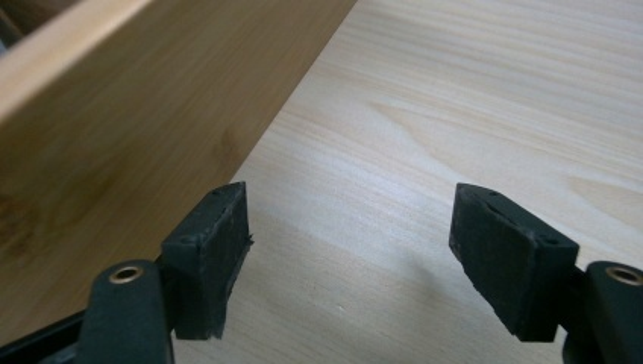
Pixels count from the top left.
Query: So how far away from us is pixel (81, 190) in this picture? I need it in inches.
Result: 2.8 inches
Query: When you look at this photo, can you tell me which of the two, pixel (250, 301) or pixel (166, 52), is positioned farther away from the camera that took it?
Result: Pixel (250, 301)
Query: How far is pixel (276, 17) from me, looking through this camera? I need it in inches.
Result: 4.6 inches
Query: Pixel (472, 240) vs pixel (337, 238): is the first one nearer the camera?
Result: Yes
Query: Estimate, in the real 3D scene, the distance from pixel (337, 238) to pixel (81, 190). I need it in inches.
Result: 3.1 inches
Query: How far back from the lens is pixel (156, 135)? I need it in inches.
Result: 3.4 inches
